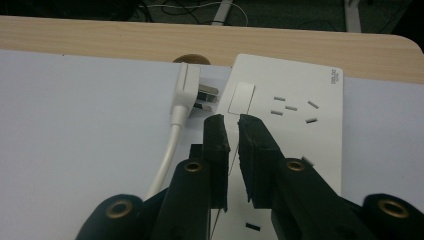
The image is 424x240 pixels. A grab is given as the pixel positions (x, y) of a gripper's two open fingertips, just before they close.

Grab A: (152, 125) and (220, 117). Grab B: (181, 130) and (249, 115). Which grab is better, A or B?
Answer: A

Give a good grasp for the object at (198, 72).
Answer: [[153, 124], [200, 136]]

